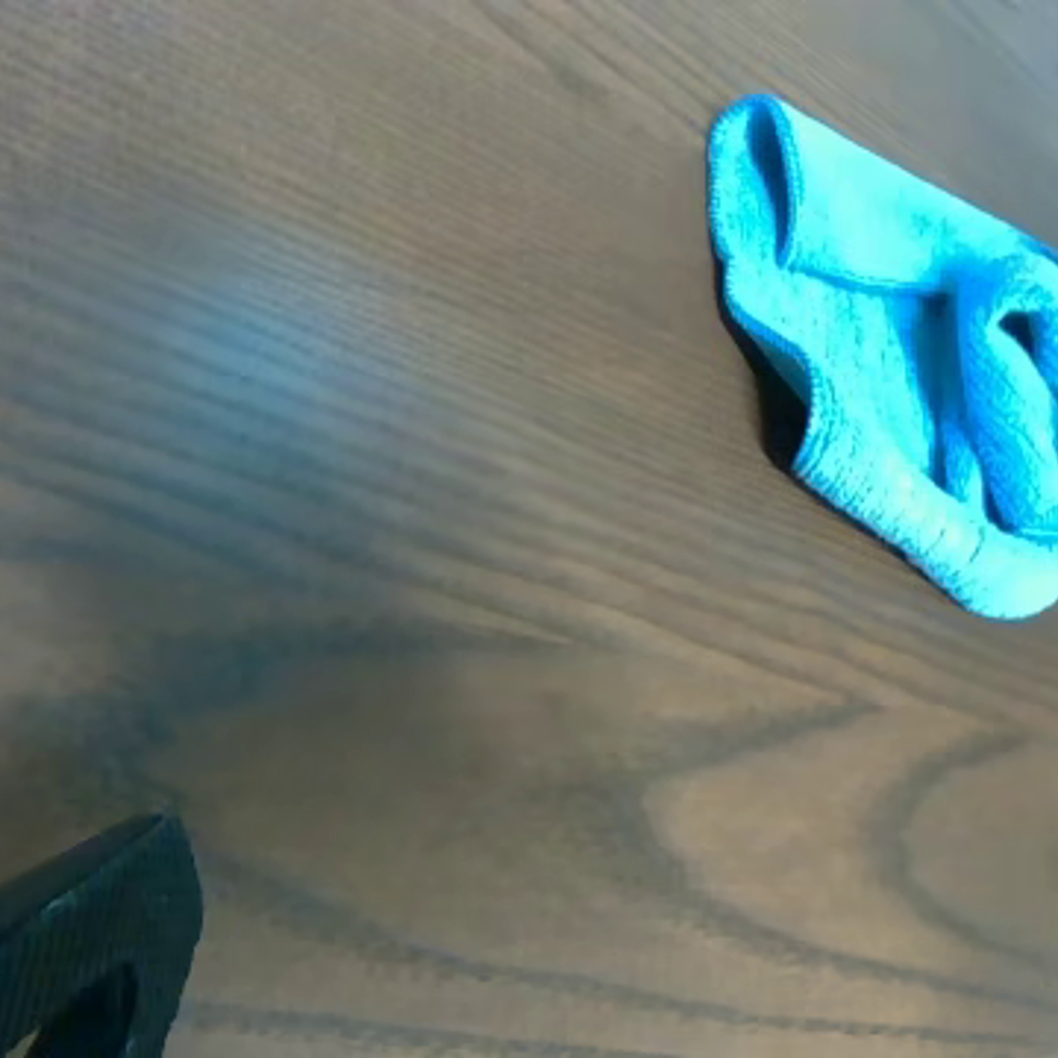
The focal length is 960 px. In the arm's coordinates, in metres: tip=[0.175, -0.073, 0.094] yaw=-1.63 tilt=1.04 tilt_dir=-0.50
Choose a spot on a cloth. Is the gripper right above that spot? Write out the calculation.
Cloth: pixel (921, 318)
Spot straight below the gripper: (265, 910)
Error right in the picture ≈ 0.210 m
Error up in the picture ≈ 0.222 m
Picture right, in the arm's axes = (cos(yaw), sin(yaw)) = (cos(-1.63), sin(-1.63)) = (-0.059, -0.998)
Picture up, in the arm's axes = (-sin(yaw), cos(yaw)) = (0.998, -0.059)
Move = error right × picture right + error up × picture up = 0.210 × (-0.059, -0.998) + 0.222 × (0.998, -0.059) = (0.209, -0.223) m
Target = tip + move = (0.175, -0.073) + (0.209, -0.223) = (0.384, -0.296) m
Distance to move = √(0.209² + (-0.223)²) = 0.306 m
Lined up (within 0.02 m)? 0.306 ≥ 0.02, so no
